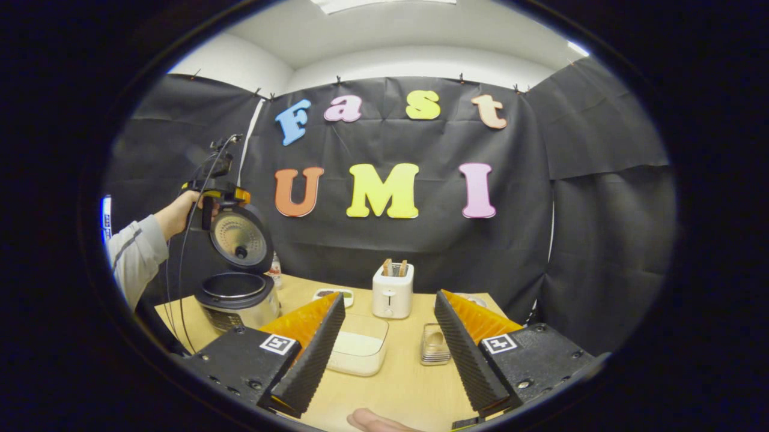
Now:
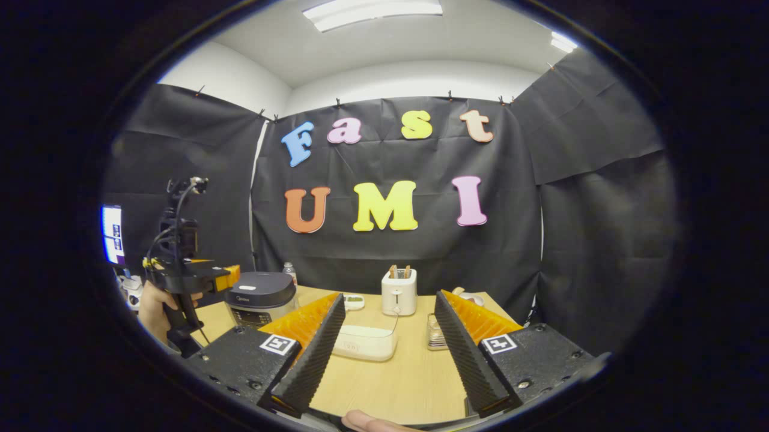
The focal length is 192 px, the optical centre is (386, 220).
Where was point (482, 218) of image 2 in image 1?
[490, 211]
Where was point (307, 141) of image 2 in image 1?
[303, 119]
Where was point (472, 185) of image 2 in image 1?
[481, 173]
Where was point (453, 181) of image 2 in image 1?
[460, 167]
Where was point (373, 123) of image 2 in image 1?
[375, 101]
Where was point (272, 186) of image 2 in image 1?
[262, 166]
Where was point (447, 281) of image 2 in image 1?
[446, 279]
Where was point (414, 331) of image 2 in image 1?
[407, 338]
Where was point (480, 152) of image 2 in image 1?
[492, 139]
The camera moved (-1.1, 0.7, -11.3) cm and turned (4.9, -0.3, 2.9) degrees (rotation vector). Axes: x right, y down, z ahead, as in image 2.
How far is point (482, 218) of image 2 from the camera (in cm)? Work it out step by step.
Same point in image 1: (490, 211)
Lens distortion: too large to triangulate
Estimated depth ≈ 95.8 cm
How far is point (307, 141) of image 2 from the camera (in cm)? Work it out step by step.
Same point in image 1: (303, 119)
Lens distortion: too large to triangulate
Estimated depth ≈ 114.7 cm
